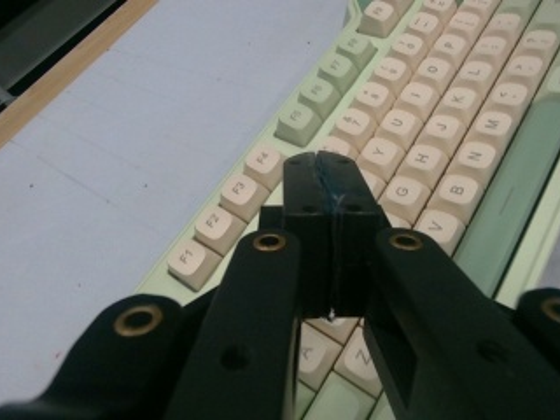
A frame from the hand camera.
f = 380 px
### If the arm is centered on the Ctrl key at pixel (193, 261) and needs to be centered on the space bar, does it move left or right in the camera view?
Right

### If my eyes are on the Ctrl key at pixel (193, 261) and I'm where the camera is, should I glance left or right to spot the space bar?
Right

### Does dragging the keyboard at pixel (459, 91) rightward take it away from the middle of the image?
Yes

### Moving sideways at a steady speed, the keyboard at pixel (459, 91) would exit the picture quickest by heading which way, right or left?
Right

